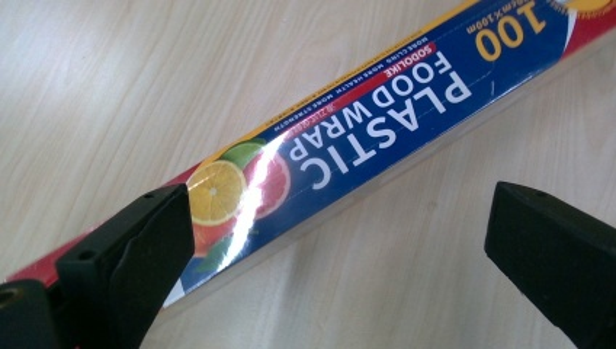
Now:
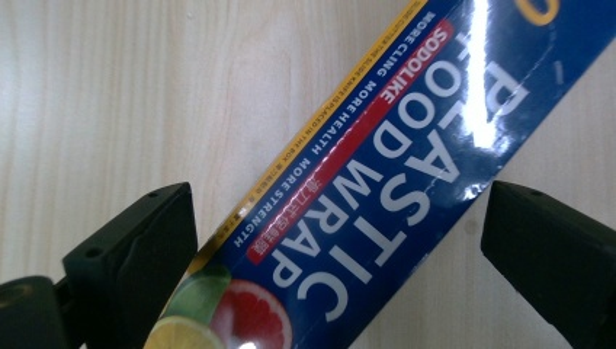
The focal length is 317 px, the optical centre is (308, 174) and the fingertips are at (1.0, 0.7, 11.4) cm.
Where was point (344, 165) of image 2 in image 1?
[351, 103]
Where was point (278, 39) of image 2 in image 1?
[336, 49]
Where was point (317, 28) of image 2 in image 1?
[364, 48]
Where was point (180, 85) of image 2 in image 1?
[263, 59]
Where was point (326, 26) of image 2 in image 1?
[370, 49]
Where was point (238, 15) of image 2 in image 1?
[315, 28]
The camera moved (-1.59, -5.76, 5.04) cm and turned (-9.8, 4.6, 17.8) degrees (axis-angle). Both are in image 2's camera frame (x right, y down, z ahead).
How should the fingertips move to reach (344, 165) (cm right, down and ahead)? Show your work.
In image 1: (351, 103)
Lens distortion: small
Without the rotation = (351, 103) rotated by (9.8, -4.6, -17.8) degrees = (294, 38)
Shift in y = 38 - 165 = -127 px
Pixels from centre = 38 - 174 = -136 px
Depth = (focal length * move down - pixels from centre * move ahead) / shift = (317 * (-5.76) - (-136) * 5.04) / (-127) = (-1825.92 - (-685.44)) / (-127) = -1140.48 / (-127) = 9.0 cm
Right of the camera = (x - centre x) * depth / focal length = (344 - 308) * 9.0 / 317 = 1.0 cm
Down from the camera = (y - centre y) * depth / focal length = (165 - 174) * 9.0 / 317 = -0.3 cm
From the fingertips = (right, down, depth) - fingertips = (1.0, -0.3, 9.0) - (1.0, 0.7, 11.4) = (0.0, -1.0, -2.4) cm
Would the fingertips close on that exact spot? maybe
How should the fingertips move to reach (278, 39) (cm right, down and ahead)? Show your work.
In image 1: (336, 49)
Lens distortion: small
Without the rotation = (336, 49) rotated by (9.8, -4.6, -17.8) degrees = (260, -17)
Shift in y = -17 - 39 = -56 px
Pixels from centre = -17 - 174 = -191 px
Depth = (focal length * move down - pixels from centre * move ahead) / shift = (317 * (-5.76) - (-191) * 5.04) / (-56) = (-1825.92 - (-962.64)) / (-56) = -863.28 / (-56) = 15.4 cm
Right of the camera = (x - centre x) * depth / focal length = (278 - 308) * 15.4 / 317 = -1.5 cm
Down from the camera = (y - centre y) * depth / focal length = (39 - 174) * 15.4 / 317 = -6.6 cm
From the fingertips = (right, down, depth) - fingertips = (-1.5, -6.6, 15.4) - (1.0, 0.7, 11.4) = (-2.5, -7.3, 4.0) cm
Would the fingertips close on that exact spot? no
